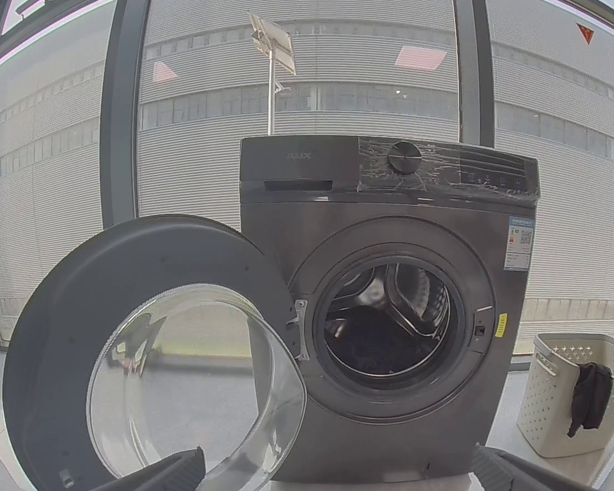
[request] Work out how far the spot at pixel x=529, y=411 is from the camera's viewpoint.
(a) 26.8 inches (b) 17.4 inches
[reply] a
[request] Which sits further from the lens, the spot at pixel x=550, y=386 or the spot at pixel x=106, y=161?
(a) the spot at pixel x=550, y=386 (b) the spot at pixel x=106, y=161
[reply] b
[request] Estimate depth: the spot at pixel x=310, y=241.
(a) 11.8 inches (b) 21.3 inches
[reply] b
